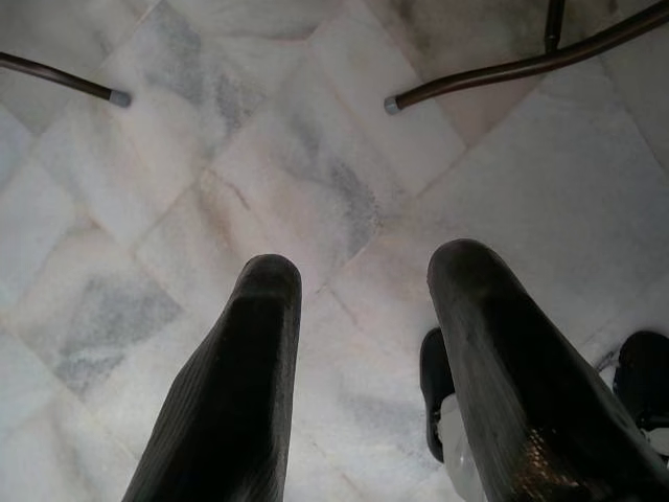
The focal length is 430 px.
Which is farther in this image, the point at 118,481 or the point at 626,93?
the point at 118,481

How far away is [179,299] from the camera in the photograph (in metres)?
0.711

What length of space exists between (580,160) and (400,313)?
1.132ft

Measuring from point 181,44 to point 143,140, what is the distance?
0.172m

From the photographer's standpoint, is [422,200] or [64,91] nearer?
[422,200]

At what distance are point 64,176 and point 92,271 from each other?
0.173 metres

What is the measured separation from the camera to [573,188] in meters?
0.632

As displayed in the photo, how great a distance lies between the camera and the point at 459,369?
0.277 ft

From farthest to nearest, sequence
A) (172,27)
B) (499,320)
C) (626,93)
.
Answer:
(172,27)
(626,93)
(499,320)

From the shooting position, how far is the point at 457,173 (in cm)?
65.6

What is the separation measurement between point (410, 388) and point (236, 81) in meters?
0.559

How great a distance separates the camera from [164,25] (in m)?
0.729

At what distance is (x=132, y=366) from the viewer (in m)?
0.723

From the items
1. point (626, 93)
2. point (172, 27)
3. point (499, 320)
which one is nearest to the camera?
point (499, 320)

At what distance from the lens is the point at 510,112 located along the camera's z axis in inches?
25.42

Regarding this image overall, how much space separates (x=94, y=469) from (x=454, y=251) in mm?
856

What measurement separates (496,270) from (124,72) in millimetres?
822

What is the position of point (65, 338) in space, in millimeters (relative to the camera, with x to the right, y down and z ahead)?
(-468, 151, 742)

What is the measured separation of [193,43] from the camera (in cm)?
72.0

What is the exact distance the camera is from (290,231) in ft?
2.253

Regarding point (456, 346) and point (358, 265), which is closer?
point (456, 346)

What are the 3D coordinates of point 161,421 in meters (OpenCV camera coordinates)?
(-0.026, 0.025, 0.064)

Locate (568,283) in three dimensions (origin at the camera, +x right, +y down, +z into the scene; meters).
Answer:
(0.334, 0.049, 0.631)
